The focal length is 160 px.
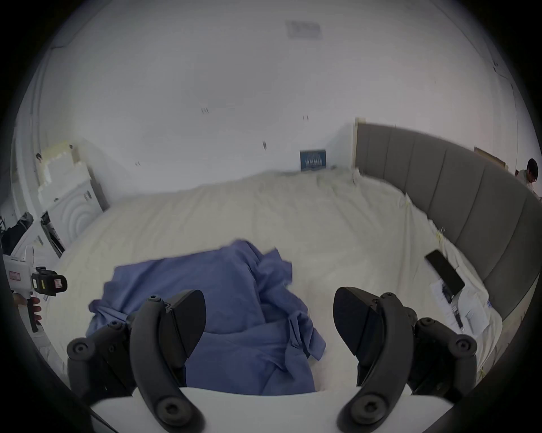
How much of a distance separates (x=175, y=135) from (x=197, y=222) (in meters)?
0.71

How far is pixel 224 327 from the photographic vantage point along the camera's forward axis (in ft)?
0.81

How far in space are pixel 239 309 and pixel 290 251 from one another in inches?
7.59

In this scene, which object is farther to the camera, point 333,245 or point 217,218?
point 217,218

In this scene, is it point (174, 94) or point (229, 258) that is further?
point (174, 94)

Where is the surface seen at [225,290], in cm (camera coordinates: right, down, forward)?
(-10.0, 16.0, 31.7)

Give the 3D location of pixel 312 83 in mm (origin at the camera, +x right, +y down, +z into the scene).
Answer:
(251, -813, 732)

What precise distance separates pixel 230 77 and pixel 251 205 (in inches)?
31.37

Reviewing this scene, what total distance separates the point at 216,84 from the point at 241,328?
3.708 ft

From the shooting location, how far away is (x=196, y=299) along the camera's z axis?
0.09 meters

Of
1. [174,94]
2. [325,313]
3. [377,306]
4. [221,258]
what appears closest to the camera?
[377,306]

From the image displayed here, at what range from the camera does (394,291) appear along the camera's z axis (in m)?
0.25

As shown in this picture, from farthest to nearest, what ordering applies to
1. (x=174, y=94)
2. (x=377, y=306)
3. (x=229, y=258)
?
1. (x=174, y=94)
2. (x=229, y=258)
3. (x=377, y=306)

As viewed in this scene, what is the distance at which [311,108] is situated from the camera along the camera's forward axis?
32.47 inches

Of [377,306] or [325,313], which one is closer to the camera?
[377,306]

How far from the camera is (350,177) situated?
29.64 inches

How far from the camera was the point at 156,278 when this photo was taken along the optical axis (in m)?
0.34

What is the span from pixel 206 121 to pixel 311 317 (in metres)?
1.08

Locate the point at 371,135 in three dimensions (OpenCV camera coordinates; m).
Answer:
(0.532, -0.434, 0.678)

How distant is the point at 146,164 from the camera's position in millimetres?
920

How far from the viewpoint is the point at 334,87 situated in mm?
741

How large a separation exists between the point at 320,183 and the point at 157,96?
1.18 meters

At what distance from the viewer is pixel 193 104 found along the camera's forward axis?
0.76 metres
